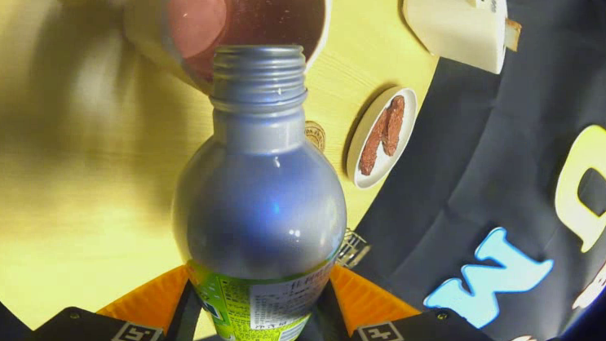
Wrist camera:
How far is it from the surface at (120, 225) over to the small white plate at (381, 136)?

0.422 m

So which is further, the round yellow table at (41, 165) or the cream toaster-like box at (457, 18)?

the cream toaster-like box

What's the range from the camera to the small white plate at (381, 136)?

0.458 m

